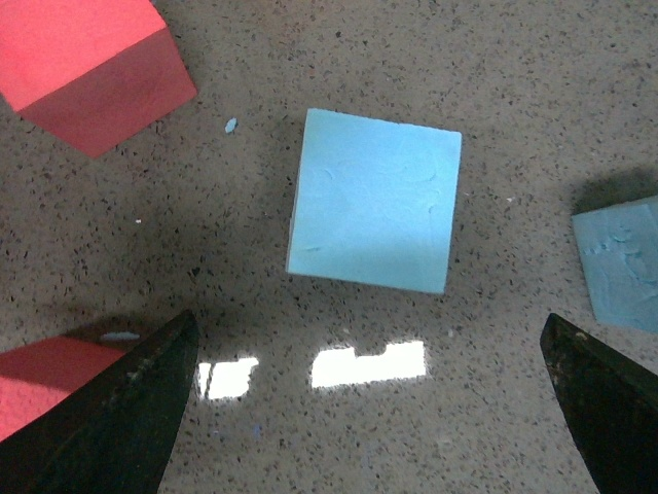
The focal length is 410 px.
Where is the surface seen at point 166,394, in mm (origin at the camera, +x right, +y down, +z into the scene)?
(-33, 29, 84)

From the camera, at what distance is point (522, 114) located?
0.222m

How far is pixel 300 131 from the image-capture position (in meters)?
0.205

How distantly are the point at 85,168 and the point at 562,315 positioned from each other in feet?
0.824

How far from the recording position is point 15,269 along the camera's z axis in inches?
7.24

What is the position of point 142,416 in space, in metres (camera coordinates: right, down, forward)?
(-0.035, 0.030, 0.076)

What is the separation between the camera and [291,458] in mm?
195

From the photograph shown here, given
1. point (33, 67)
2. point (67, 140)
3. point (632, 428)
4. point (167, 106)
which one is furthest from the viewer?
point (167, 106)

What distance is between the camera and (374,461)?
200 millimetres

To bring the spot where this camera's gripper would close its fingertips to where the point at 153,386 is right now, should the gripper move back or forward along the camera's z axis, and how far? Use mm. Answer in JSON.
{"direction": "back", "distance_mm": 23}

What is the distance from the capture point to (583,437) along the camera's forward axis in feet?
0.284

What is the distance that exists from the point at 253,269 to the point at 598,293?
17.7 cm

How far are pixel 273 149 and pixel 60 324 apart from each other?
0.128 metres

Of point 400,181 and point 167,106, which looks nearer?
point 400,181

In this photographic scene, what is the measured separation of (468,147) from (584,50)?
9.2 centimetres

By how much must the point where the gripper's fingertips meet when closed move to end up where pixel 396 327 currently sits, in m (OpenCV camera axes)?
(0.024, 0.019, 0.104)

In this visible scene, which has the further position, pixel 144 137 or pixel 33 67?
pixel 144 137

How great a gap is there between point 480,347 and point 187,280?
0.493 feet

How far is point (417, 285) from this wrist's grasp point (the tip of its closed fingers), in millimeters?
51

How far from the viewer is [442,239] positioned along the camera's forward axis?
0.149 meters

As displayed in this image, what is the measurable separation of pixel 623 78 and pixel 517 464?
0.722ft

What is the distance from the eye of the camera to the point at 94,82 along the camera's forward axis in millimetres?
144

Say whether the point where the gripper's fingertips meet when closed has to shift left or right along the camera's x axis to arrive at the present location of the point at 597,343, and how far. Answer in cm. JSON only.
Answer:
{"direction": "right", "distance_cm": 4.8}

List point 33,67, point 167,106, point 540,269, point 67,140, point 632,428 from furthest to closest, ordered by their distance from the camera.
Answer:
1. point 540,269
2. point 167,106
3. point 67,140
4. point 33,67
5. point 632,428

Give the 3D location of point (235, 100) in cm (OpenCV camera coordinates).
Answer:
(-4.6, -7.5, 20.2)

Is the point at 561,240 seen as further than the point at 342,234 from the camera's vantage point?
Yes

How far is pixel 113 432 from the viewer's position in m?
0.068
